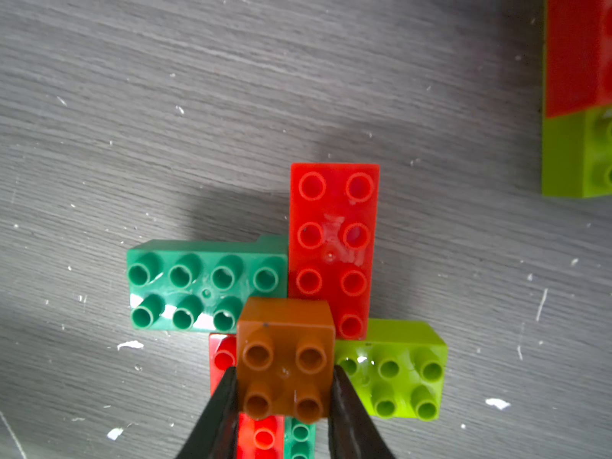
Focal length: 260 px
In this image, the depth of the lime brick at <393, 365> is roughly 4 inches.
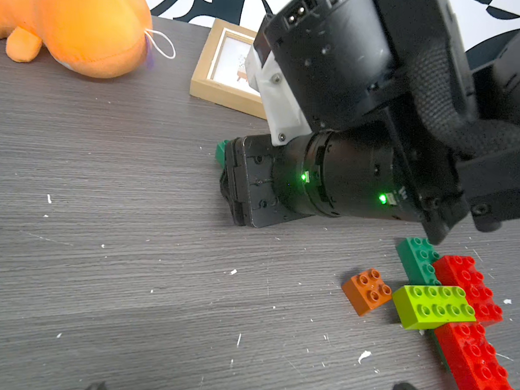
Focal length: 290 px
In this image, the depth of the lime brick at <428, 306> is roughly 10 inches.
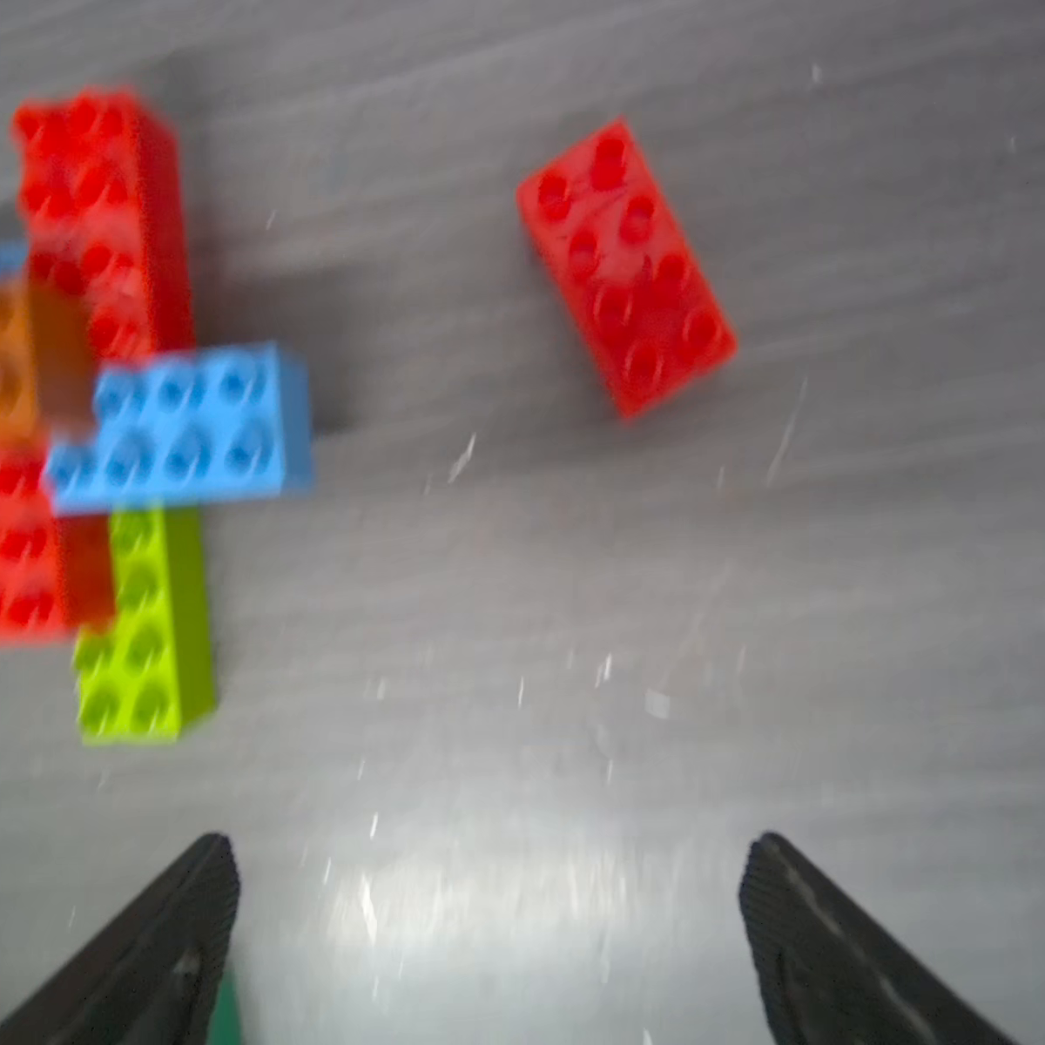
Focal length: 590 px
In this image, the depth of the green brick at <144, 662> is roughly 7 inches.
